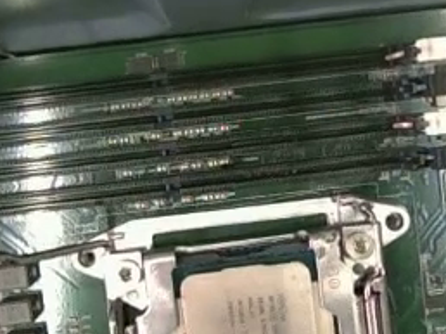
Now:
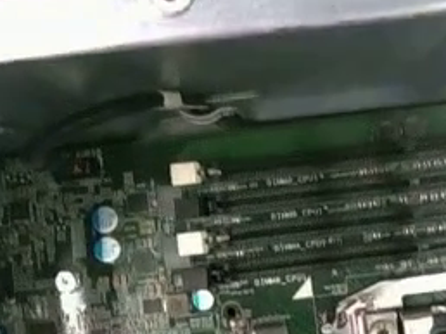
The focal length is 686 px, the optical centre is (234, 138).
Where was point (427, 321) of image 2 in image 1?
[174, 260]
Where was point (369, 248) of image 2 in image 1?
[119, 186]
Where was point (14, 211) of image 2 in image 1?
out of view
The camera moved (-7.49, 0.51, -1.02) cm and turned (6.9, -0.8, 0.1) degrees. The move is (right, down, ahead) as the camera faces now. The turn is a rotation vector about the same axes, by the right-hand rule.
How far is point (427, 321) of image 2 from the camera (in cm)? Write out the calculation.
In image 1: (174, 260)
Lens distortion: small
Without the rotation = (174, 260) rotated by (-6.9, 0.8, -0.1) degrees = (182, 347)
Disparity in x = 182 − 427 = -245 px
Pixels from centre = 182 − 234 = -52 px
Depth = (focal length × move right − pixels from centre × move ahead) ÷ disparity = (686 × (-7.49) − (-52) × (-1.02)) ÷ (-245) = (-5138.14 − 53.04) ÷ (-245) = -5191.18 ÷ (-245) = 21.2 cm
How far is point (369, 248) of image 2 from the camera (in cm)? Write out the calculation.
In image 1: (119, 186)
Lens distortion: small
Without the rotation = (119, 186) rotated by (-6.9, 0.8, -0.1) degrees = (127, 270)
Disparity in x = 127 − 369 = -242 px
Pixels from centre = 127 − 234 = -107 px
Depth = (focal length × move right − pixels from centre × move ahead) ÷ disparity = (686 × (-7.49) − (-107) × (-1.02)) ÷ (-242) = (-5138.14 − 109.14) ÷ (-242) = -5247.28 ÷ (-242) = 21.7 cm
